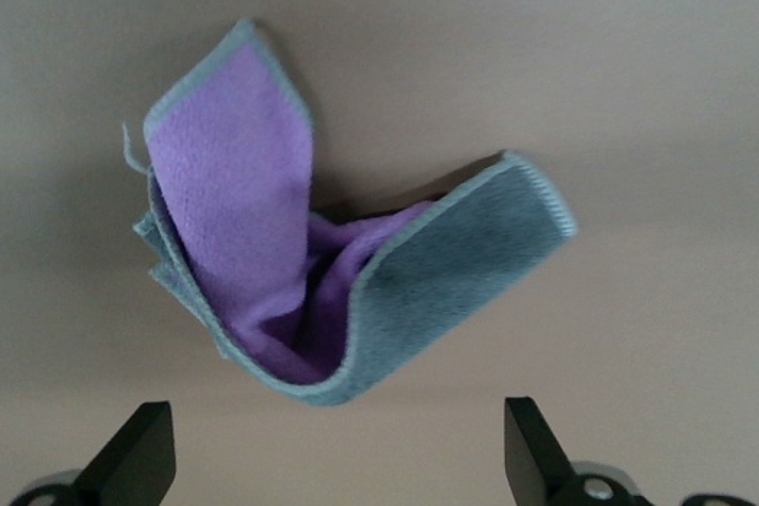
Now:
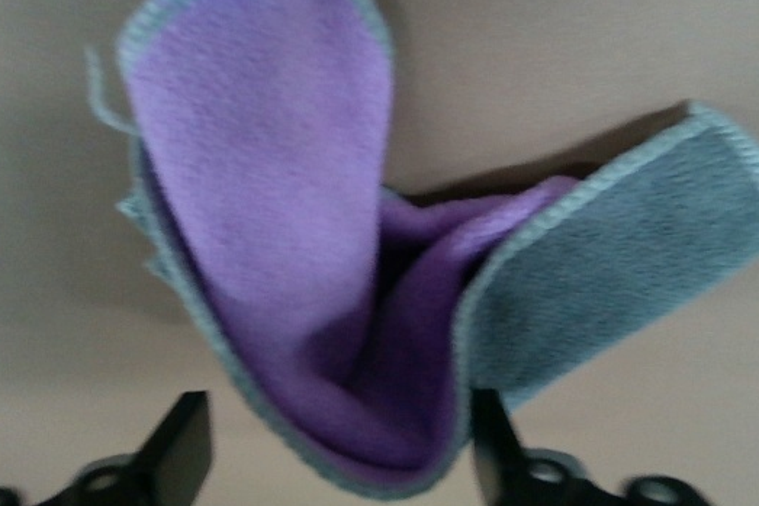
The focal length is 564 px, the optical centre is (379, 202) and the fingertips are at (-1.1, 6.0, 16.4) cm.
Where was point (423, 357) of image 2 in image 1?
[336, 321]
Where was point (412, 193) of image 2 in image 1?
[334, 215]
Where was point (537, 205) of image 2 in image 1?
[407, 218]
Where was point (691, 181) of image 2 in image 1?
[503, 200]
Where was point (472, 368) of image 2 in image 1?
[368, 329]
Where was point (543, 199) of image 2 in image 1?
[412, 214]
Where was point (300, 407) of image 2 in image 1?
[254, 352]
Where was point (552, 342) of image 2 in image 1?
[426, 313]
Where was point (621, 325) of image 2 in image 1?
[471, 299]
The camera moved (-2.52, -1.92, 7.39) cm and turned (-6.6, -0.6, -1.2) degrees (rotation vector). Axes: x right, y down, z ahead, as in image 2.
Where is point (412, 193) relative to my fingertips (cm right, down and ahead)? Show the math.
Match in image 1: (334, 215)
Lens distortion: small
Corrected for the turn = (334, 215) rotated by (6.6, 0.6, 1.2) degrees = (340, 149)
Parallax in x = 340 - 412 = -72 px
Pixels from centre = 340 - 379 = -39 px
Depth = (focal length × move right - pixels from centre × move ahead) / parallax = (564 × (-2.52) - (-39) × 7.39) / (-72) = (-1421.28 - (-288.21)) / (-72) = -1133.07 / (-72) = 15.7 cm
Right of the camera = (x - centre x) × depth / focal length = (412 - 379) × 15.7 / 564 = 0.9 cm
Down from the camera = (y - centre y) × depth / focal length = (193 - 202) × 15.7 / 564 = -0.3 cm
Offset = (right, down, depth) - fingertips = (0.9, -0.3, 15.7) - (-1.1, 6.0, 16.4) = (2.0, -6.3, -0.7) cm
If I closed now, would that point be between the fingertips? no
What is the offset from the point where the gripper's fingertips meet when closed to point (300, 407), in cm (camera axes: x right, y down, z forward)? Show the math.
Match in image 1: (254, 352)
Lens distortion: small
Corrected for the turn = (254, 352) rotated by (6.6, 0.6, 1.2) degrees = (261, 281)
Parallax in y = 281 - 407 = -126 px
Pixels from centre = 281 - 202 = 79 px
Depth = (focal length × move down - pixels from centre × move ahead) / parallax = (564 × (-1.92) - 79 × 7.39) / (-126) = (-1082.88 - 583.81) / (-126) = -1666.69 / (-126) = 13.2 cm
Right of the camera = (x - centre x) × depth / focal length = (300 - 379) × 13.2 / 564 = -1.8 cm
Down from the camera = (y - centre y) × depth / focal length = (407 - 202) × 13.2 / 564 = 4.8 cm
Offset = (right, down, depth) - fingertips = (-1.8, 4.8, 13.2) - (-1.1, 6.0, 16.4) = (-0.7, -1.2, -3.2) cm
If I closed now, would that point be between the fingertips? maybe
